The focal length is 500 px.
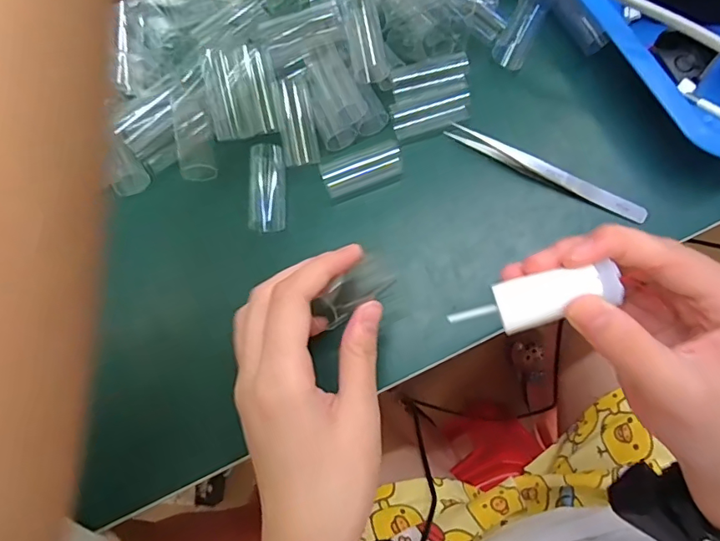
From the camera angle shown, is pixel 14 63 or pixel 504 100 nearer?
pixel 14 63

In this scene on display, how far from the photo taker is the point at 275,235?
311 mm

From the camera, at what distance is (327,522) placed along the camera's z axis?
215 millimetres

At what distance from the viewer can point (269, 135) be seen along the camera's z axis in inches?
12.24

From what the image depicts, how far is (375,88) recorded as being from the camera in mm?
314

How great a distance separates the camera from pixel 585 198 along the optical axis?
288 millimetres

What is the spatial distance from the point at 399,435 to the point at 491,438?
21.5cm

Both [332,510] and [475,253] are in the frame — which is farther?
[475,253]

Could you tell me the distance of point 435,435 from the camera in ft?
2.453

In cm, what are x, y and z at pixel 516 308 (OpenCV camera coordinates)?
(6.2, 1.5, 19.0)

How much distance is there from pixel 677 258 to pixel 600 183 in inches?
5.36

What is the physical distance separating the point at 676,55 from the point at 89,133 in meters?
0.328

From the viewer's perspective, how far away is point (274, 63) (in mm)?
305

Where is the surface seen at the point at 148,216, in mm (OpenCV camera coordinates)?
(-120, -31, 308)

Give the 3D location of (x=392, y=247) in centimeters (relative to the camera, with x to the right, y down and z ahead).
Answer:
(2.1, -1.4, 30.3)

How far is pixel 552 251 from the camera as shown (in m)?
0.193

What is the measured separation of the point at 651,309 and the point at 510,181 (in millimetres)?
120

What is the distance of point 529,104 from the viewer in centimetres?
31.9

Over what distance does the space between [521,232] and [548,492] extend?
0.312 m

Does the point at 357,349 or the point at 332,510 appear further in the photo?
the point at 357,349

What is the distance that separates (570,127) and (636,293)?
5.72 inches

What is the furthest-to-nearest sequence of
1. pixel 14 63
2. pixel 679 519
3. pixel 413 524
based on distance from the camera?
pixel 413 524
pixel 679 519
pixel 14 63

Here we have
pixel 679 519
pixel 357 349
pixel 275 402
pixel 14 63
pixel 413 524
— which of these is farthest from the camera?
pixel 413 524
